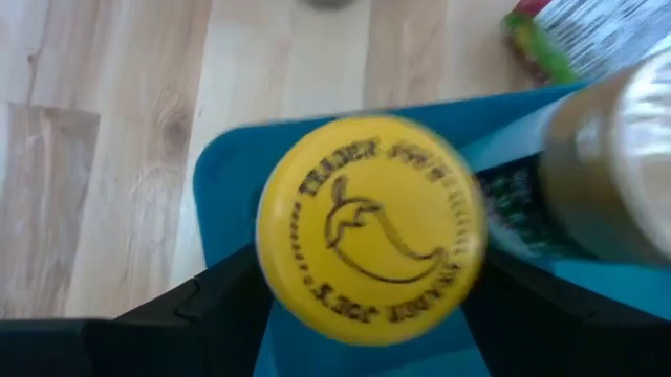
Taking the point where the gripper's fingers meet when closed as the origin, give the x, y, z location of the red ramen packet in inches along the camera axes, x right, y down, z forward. (4.5, -3.9, 2.5)
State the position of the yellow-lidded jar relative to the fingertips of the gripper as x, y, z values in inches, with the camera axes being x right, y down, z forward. (-0.1, -0.5, -1.5)
